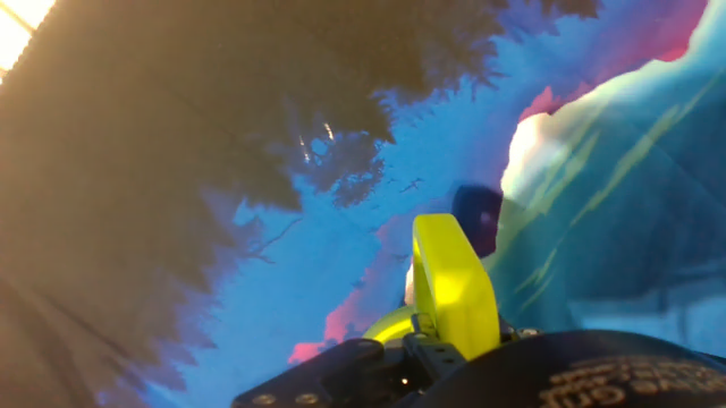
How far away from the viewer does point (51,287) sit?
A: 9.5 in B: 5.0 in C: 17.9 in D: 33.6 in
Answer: C: 17.9 in
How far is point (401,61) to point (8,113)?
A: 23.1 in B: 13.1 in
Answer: B: 13.1 in
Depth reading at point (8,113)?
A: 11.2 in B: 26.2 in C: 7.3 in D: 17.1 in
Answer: D: 17.1 in
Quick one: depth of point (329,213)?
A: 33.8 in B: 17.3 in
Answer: B: 17.3 in
